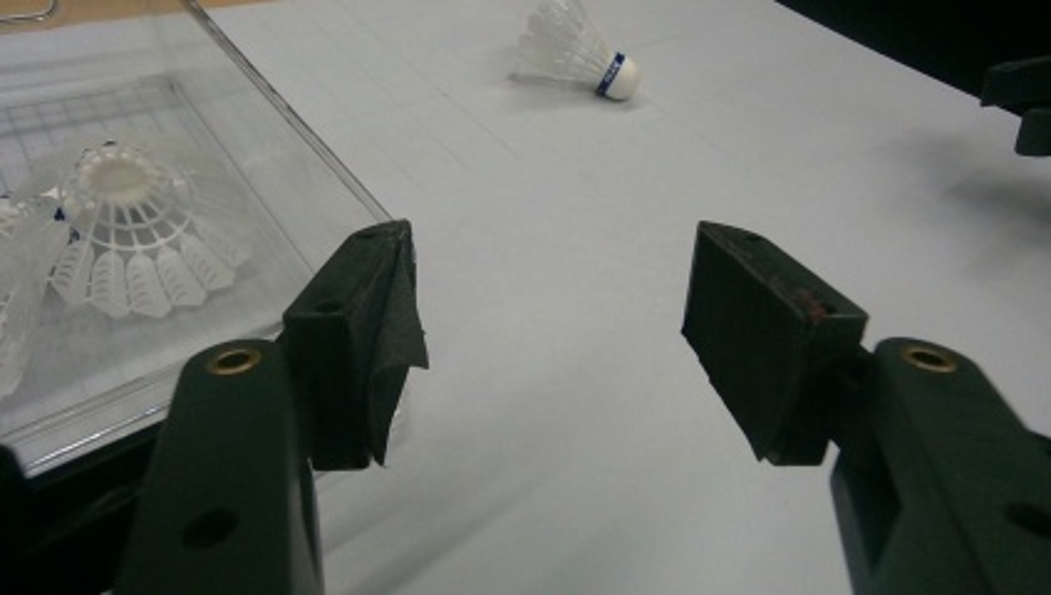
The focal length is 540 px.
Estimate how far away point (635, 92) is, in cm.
36.7
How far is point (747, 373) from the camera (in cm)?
9.2
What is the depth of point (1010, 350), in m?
0.254
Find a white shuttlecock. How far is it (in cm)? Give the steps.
Position in the image: (566, 55)
Edges: (525, 34), (627, 57)
Span in the image = sqrt((627 - 525)**2 + (57 - 34)**2) = 105 px
Actual span ~ 6.6 cm
Distance = focal length * actual span / span in the image = 540 * 6.6 / 105 = 33.9 cm
